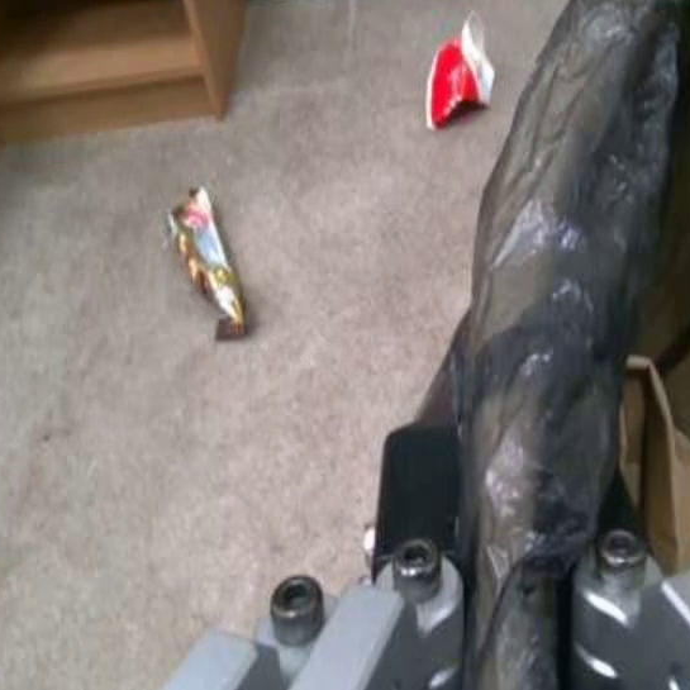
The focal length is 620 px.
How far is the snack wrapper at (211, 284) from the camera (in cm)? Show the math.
True size ≈ 17.3 cm
Edges: (183, 203), (230, 338)
Size in pixels = √((230 - 183)² + (338 - 203)²) = 143 px
Depth = focal length · true size / size in pixels = 620 · 17.3 / 143 = 75.0 cm
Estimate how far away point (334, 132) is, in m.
0.903
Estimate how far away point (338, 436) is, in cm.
63.5
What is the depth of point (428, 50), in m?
1.001
